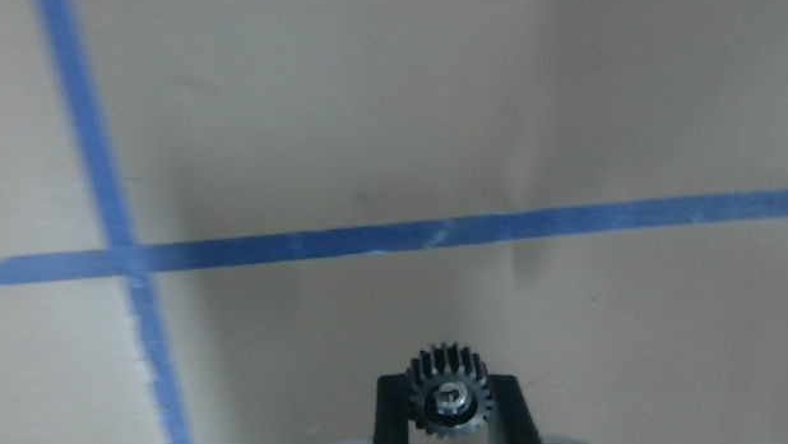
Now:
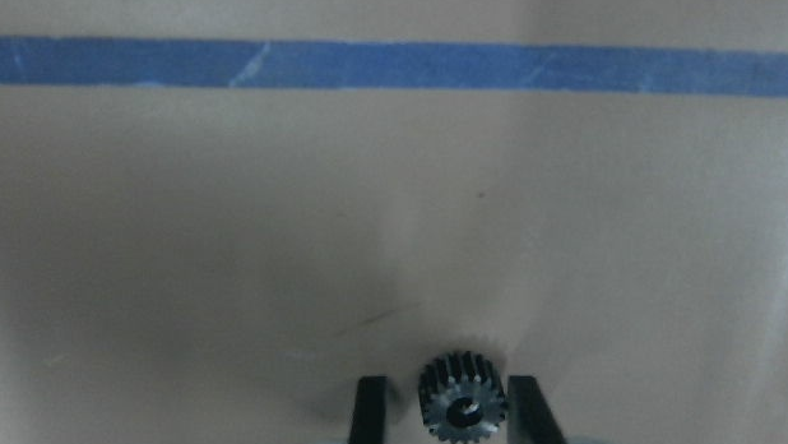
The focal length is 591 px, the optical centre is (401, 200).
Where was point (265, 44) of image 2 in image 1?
[447, 220]
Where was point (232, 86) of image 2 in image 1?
[427, 248]
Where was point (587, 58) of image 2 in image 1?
[655, 206]
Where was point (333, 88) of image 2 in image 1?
[491, 242]
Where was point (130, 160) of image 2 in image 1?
[362, 299]
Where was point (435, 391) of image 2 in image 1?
on the gripper
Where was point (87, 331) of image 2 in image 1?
[332, 411]
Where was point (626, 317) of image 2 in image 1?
[700, 370]
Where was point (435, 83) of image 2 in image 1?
[556, 232]
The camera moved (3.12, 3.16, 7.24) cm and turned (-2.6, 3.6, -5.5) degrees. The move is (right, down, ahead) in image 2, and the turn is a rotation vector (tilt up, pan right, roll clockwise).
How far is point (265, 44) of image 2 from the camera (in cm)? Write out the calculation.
Match in image 1: (447, 220)
Lens distortion: small
With the camera's turn undone = (447, 220) rotated by (2.6, -3.6, 5.5) degrees = (409, 196)
Disparity in y = 196 - 44 = 152 px
Pixels from centre = 196 - 200 = -4 px
Depth = (focal length * move down - pixels from centre * move ahead) / disparity = (591 * 3.16 - (-4) * 7.24) / 152 = (1867.56 - (-28.96)) / 152 = 1896.52 / 152 = 12.5 cm
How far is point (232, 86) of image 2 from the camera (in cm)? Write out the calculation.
Match in image 1: (427, 248)
Lens distortion: small
With the camera's turn undone = (427, 248) rotated by (2.6, -3.6, 5.5) degrees = (386, 222)
Disparity in x = 386 - 232 = 154 px
Pixels from centre = 386 - 401 = -15 px
Depth = (focal length * move right - pixels from centre * move ahead) / disparity = (591 * 3.12 - (-15) * 7.24) / 154 = (1843.92 - (-108.6)) / 154 = 1952.52 / 154 = 12.7 cm
